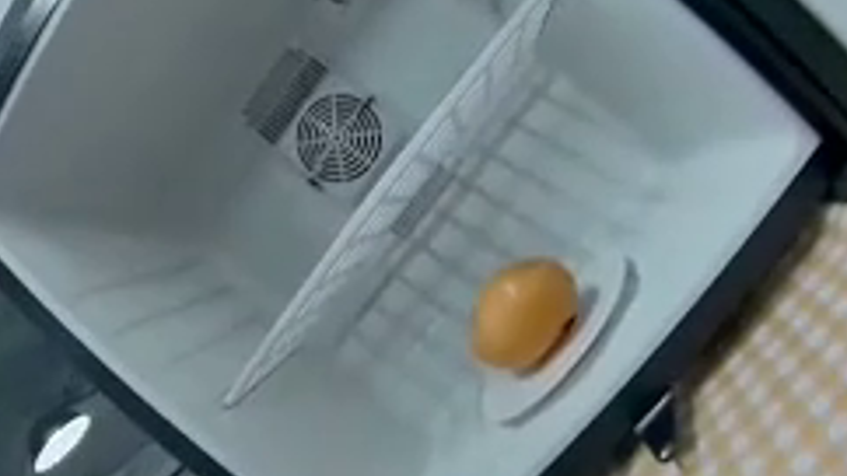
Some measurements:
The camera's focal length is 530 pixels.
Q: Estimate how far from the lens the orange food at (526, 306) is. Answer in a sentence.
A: Seen from the camera, the orange food at (526, 306) lies at a depth of 360 millimeters.
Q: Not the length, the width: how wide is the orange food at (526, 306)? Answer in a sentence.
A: To fit around the orange food at (526, 306), the fingers should spread 72 millimeters.
